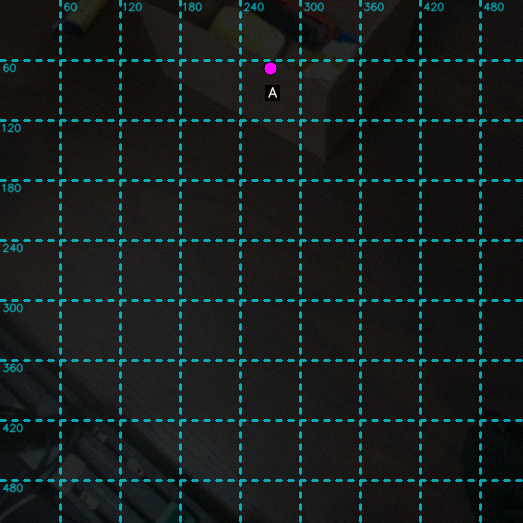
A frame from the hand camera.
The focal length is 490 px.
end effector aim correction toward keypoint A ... Right by 1 in, then up by 2 in.
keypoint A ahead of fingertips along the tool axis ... 13 in.
